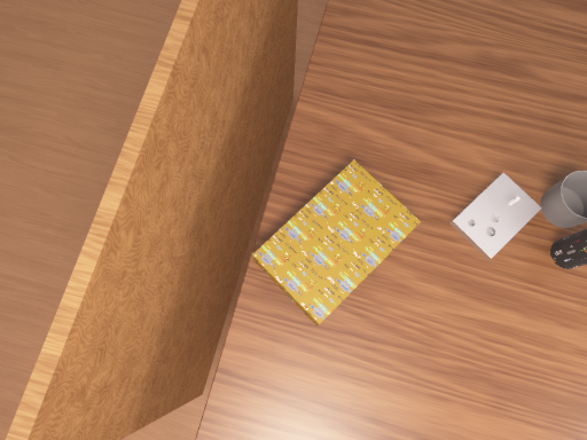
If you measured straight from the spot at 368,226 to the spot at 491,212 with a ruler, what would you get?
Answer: 229 millimetres
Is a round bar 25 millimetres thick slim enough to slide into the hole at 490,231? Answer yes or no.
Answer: no
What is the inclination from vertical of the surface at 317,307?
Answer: 90 degrees
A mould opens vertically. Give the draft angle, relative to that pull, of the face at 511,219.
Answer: 90 degrees
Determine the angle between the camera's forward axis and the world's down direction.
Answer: 15 degrees
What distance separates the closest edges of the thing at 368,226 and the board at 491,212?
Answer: 68 millimetres
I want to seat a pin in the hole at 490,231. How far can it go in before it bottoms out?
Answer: 15 millimetres
